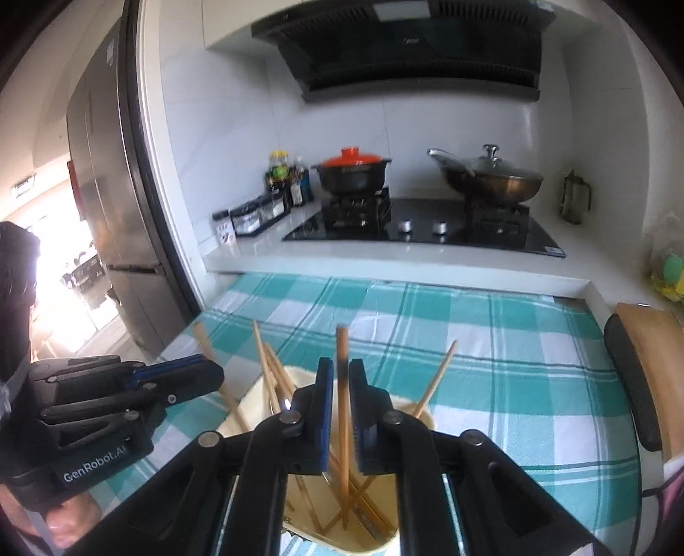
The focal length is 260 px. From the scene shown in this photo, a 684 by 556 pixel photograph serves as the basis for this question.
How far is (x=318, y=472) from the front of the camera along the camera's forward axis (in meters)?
0.07

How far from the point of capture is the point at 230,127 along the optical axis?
2.423 feet

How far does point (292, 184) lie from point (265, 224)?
257mm

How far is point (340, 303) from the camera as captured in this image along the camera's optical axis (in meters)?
0.53

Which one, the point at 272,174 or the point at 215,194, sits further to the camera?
the point at 272,174

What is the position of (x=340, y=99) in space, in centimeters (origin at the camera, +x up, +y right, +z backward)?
(77.9, 1.2, -83.4)

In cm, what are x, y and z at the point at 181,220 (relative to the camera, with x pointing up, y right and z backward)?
(21.6, -44.7, -63.8)

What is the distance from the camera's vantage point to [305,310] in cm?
52.5

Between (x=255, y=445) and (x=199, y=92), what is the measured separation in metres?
0.95

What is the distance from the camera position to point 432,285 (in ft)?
1.72

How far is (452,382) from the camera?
33.1 cm

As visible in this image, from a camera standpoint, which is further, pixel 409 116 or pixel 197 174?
pixel 409 116

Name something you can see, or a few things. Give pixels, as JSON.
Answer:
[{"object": "chopstick", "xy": [342, 355]}, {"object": "fridge", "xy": [116, 193]}]

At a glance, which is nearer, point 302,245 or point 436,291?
point 436,291

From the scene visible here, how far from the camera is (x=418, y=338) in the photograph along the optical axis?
1.361ft

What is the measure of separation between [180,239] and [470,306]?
0.75 metres

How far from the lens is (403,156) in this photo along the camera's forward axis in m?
0.89

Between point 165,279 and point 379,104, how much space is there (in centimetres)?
102.1
